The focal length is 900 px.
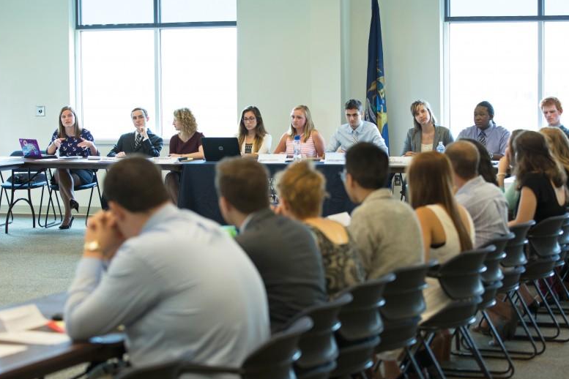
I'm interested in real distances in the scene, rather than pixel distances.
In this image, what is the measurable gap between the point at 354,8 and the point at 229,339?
29.4ft

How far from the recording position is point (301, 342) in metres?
2.65

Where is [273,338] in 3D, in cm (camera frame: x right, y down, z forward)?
(-3, 38, 226)

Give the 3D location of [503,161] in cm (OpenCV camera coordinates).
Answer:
(170, -22, 697)

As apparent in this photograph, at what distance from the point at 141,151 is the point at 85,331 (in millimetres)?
7717

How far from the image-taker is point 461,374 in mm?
4454

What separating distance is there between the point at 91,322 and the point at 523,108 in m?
9.25

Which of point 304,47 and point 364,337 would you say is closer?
point 364,337

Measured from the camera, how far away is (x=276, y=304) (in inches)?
110

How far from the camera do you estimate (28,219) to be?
36.1ft

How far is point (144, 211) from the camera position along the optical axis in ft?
8.31

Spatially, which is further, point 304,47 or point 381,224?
point 304,47

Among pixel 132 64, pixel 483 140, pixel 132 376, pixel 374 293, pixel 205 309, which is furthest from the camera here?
pixel 132 64

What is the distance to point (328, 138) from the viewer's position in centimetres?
1050

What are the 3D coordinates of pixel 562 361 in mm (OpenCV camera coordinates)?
(1474, 909, 4754)

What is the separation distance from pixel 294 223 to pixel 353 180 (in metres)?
0.83

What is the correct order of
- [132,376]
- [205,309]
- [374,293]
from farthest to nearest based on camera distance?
[374,293]
[205,309]
[132,376]

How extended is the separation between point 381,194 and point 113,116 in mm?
8537

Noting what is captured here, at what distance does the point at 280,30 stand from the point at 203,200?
3199 mm

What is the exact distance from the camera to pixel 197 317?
7.72 ft

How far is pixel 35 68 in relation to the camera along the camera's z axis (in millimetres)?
11537

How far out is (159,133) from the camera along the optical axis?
38.2 feet

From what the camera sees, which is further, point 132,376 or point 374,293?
point 374,293
